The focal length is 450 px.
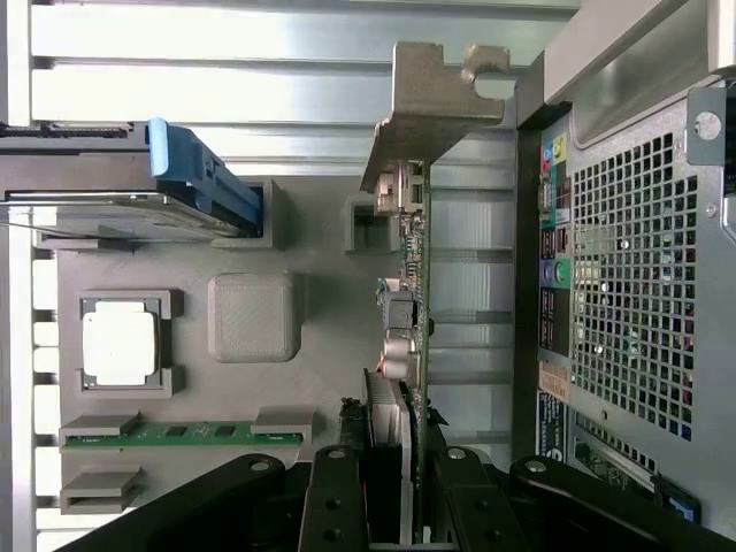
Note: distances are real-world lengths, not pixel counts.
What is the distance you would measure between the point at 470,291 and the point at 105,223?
0.209m

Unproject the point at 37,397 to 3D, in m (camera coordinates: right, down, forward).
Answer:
(-0.211, 0.074, 0.286)

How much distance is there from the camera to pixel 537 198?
27.6cm

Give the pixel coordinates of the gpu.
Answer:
[411,266]

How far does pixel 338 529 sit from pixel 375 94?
10.57 inches

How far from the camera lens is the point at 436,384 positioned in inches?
11.66

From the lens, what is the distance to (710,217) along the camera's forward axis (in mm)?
146

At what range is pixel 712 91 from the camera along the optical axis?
141 millimetres

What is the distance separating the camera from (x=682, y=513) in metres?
0.154

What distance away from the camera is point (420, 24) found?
0.953 ft

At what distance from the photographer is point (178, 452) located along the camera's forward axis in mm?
284

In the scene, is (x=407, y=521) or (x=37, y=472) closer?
(x=407, y=521)

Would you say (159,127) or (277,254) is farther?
(277,254)

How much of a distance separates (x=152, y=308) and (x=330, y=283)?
10.8 cm

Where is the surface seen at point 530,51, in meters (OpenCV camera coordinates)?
(0.107, -0.150, 0.292)

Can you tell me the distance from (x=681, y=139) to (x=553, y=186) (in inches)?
3.99

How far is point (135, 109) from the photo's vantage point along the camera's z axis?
0.286 meters

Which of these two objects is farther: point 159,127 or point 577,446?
point 577,446
